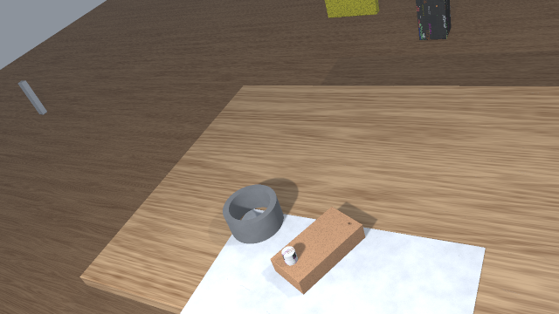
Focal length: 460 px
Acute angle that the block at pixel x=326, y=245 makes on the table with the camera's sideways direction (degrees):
40
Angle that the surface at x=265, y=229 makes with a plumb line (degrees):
0
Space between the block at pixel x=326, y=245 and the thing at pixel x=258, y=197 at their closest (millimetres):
62
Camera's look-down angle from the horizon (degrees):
36
